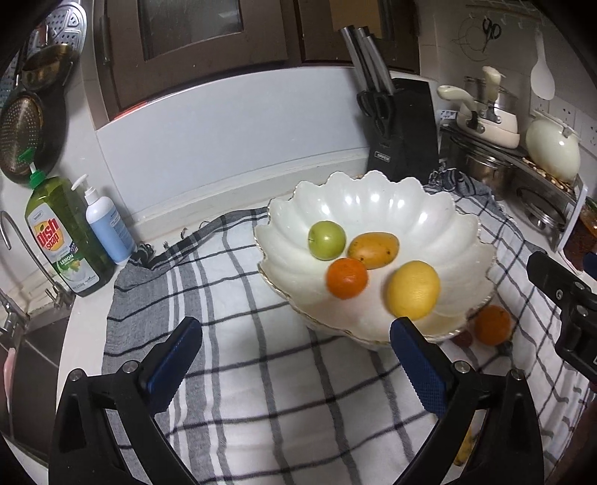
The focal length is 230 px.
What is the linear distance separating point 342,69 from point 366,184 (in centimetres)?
24.9

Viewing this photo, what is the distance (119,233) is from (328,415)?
414 millimetres

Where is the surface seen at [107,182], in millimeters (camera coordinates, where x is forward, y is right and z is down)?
(306, -352, -132)

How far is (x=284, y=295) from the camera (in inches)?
7.68

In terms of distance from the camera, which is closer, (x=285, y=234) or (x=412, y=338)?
(x=412, y=338)

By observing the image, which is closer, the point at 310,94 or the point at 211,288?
the point at 211,288

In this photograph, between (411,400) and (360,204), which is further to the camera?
(360,204)

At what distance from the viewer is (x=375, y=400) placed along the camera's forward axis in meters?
0.167

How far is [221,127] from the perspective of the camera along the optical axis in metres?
0.344

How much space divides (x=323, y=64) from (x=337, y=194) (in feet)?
1.040

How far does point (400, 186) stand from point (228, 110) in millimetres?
315

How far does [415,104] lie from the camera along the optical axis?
0.302 meters

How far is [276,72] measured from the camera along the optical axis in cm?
30.9

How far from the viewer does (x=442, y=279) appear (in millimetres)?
244

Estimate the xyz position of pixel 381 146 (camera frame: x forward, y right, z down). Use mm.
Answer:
(391, 169, -209)

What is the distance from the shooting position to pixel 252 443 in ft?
0.486

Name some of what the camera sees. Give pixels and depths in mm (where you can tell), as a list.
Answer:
- lemon [413, 289]: 192 mm
- black knife block [403, 126]: 323 mm
- checked cloth [243, 298]: 274 mm
- white scalloped bowl [377, 208]: 340 mm
- dish soap bottle [63, 238]
- mango [373, 250]: 254 mm

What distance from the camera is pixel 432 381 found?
0.200ft
